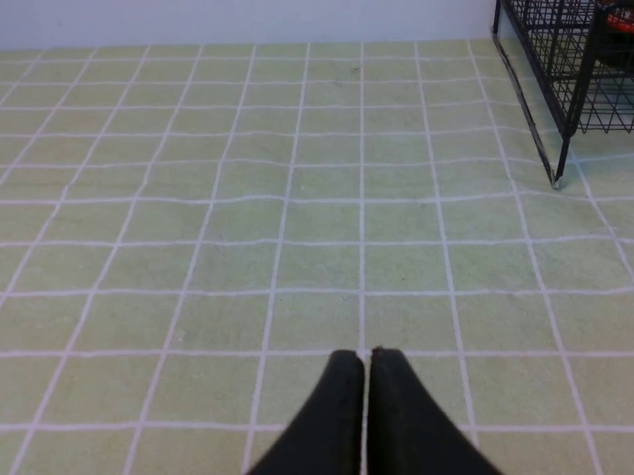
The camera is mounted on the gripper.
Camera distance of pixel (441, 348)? 0.283 metres.
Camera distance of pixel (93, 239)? 0.352 metres.
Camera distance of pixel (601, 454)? 0.241 metres.
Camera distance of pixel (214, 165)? 0.402 metres.
